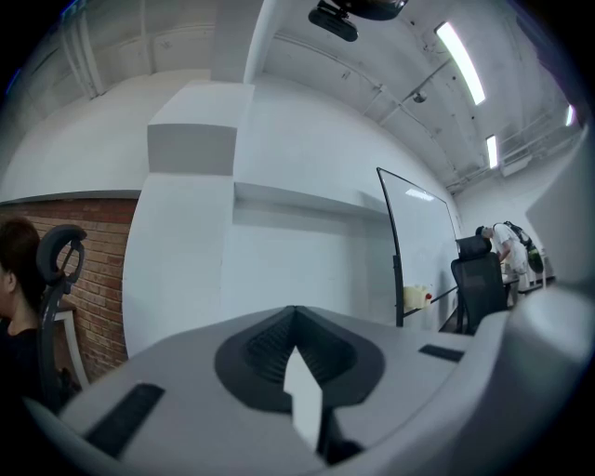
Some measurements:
Could you estimate how far point (233, 164) is from the camera?
A. 52.0 centimeters
B. 102.2 centimeters
A. 52.0 centimeters
What is the true 3D distance from point (233, 164) to point (409, 149)?
A. 305.8 centimeters
B. 204.1 centimeters
C. 136.3 centimeters
D. 90.9 centimeters
A. 305.8 centimeters
Looking at this photo, what's the depth of point (195, 311)?
A. 65.5 centimeters
B. 38.0 centimeters
B. 38.0 centimeters
Which is farther out, point (409, 149) or point (313, 278)?
A. point (409, 149)
B. point (313, 278)
A. point (409, 149)
